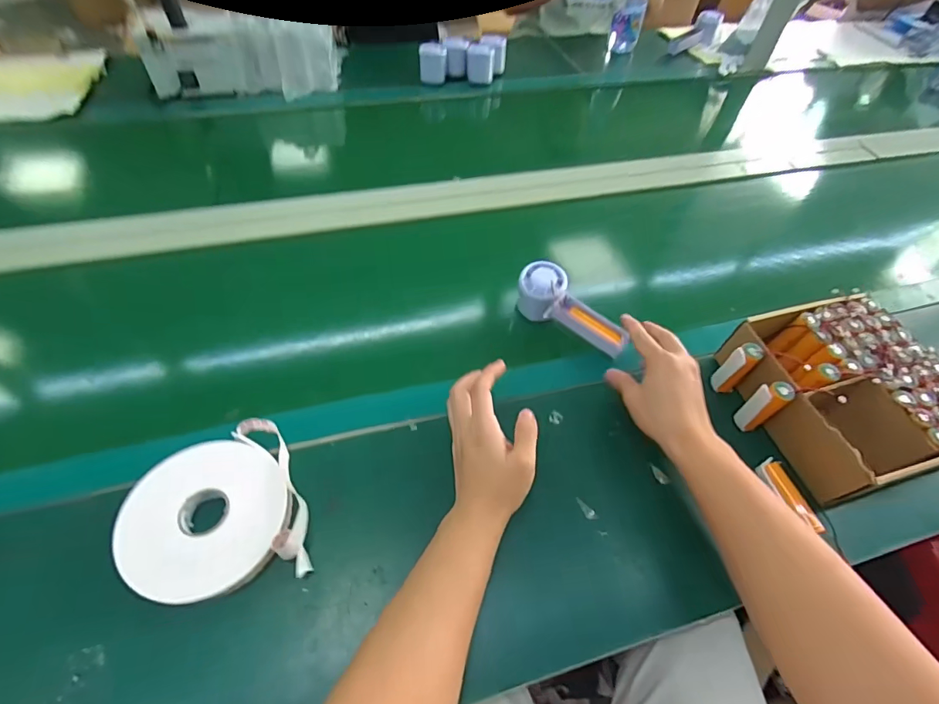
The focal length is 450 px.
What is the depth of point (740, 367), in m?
0.476
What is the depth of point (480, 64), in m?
0.917
